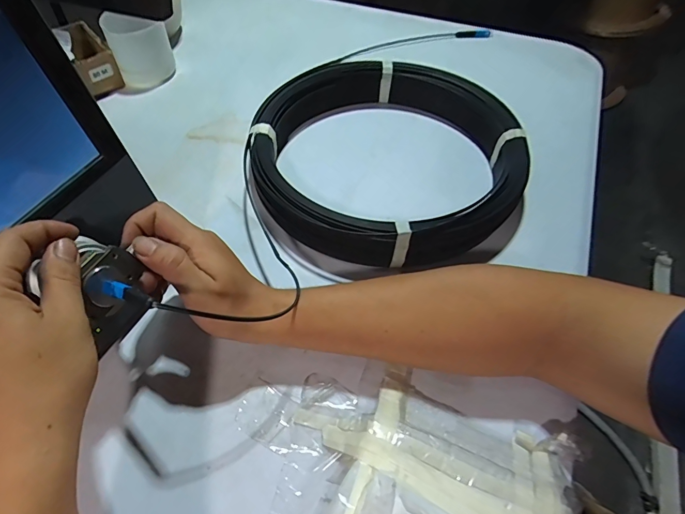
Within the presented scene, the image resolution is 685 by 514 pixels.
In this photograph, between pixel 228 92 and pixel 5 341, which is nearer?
pixel 5 341

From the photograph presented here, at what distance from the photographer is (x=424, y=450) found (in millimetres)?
276

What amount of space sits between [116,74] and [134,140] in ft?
0.406

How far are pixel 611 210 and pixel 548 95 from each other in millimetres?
1122

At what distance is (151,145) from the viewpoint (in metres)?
0.490

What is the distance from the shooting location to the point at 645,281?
1421 millimetres

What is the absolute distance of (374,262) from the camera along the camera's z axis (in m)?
0.399

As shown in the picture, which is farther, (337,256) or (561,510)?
(337,256)

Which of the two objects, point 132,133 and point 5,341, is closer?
point 5,341

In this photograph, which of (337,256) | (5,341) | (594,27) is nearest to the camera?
(5,341)

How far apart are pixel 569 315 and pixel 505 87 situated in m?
0.526

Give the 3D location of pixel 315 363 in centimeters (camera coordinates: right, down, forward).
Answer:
(-2.5, 9.5, 34.0)

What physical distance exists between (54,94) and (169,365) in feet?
0.731

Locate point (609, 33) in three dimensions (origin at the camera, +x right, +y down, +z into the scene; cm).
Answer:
(96.4, -80.5, 165.6)

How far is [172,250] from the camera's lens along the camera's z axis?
0.269m

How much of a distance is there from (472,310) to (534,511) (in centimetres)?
13.5

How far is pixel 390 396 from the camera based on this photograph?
0.313 m

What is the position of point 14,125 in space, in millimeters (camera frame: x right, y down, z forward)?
(-221, -88, 251)

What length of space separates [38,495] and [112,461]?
133 millimetres

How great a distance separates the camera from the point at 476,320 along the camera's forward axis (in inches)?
11.69

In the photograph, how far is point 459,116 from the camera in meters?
0.528

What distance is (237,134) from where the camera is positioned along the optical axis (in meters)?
0.519

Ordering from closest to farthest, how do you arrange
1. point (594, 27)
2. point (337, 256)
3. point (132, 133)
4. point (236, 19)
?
point (337, 256)
point (132, 133)
point (236, 19)
point (594, 27)
